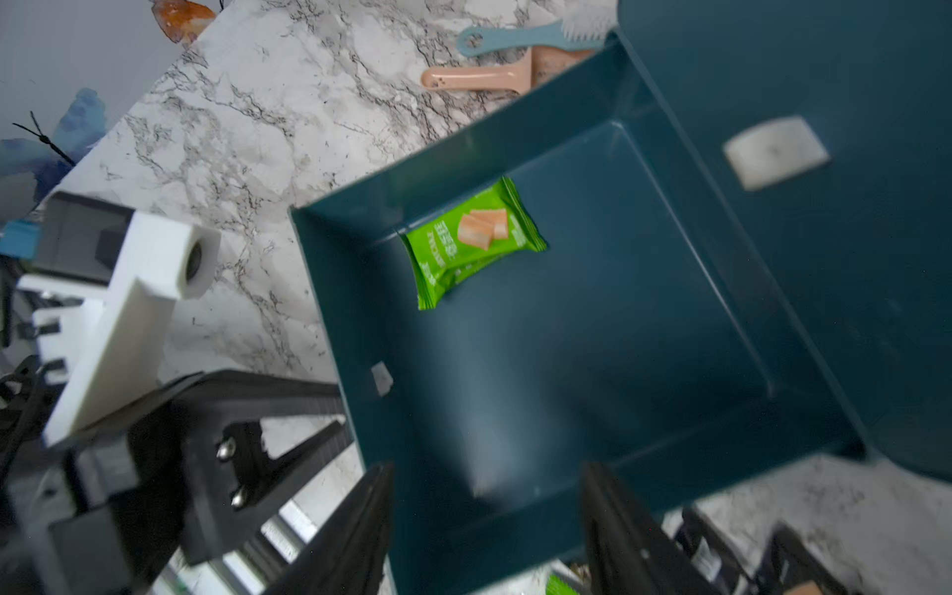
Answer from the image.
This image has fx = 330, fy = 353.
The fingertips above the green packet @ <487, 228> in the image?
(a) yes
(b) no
b
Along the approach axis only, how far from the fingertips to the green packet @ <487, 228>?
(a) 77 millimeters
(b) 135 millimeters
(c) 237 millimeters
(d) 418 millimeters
b
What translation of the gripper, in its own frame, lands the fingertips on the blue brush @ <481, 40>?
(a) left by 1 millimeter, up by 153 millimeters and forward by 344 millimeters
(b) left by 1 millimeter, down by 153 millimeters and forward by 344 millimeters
a
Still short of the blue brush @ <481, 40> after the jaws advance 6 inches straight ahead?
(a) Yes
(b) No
a
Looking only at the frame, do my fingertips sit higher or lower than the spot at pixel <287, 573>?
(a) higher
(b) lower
a
